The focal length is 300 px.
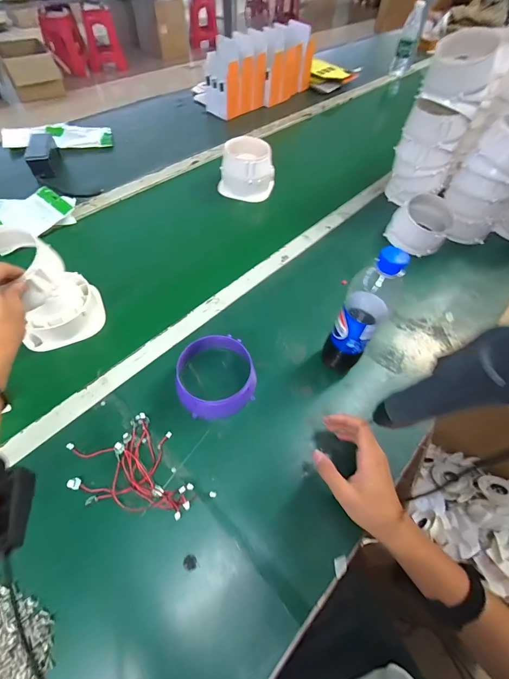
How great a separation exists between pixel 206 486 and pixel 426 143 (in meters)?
0.791

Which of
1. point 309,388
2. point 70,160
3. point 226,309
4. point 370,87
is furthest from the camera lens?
point 370,87

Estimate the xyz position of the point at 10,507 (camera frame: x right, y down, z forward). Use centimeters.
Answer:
(-21.8, 14.9, 26.9)

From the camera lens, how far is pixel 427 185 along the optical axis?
0.700m

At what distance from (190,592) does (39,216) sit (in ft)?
2.475

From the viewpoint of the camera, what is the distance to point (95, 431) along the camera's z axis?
1.448 feet

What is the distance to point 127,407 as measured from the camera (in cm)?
46.4

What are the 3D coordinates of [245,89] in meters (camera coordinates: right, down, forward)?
(-0.030, -0.794, 0.959)

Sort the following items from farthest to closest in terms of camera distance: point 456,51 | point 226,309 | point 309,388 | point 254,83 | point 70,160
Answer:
point 254,83 → point 70,160 → point 456,51 → point 226,309 → point 309,388

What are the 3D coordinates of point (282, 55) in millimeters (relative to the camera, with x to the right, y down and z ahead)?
(91, -907, 964)

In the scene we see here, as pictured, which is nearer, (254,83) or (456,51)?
(456,51)

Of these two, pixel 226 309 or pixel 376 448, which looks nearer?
pixel 376 448

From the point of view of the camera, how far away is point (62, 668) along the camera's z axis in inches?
12.35

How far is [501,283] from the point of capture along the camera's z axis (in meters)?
0.658

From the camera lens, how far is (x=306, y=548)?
38.1 centimetres

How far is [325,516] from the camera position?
0.399m

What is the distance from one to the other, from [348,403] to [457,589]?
0.812ft

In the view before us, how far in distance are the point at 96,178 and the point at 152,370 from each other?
718 mm

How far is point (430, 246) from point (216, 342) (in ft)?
1.733

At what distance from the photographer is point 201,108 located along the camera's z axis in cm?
101.7

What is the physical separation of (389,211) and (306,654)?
89.2cm

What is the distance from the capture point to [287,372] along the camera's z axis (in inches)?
20.36

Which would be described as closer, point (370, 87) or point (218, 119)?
point (218, 119)
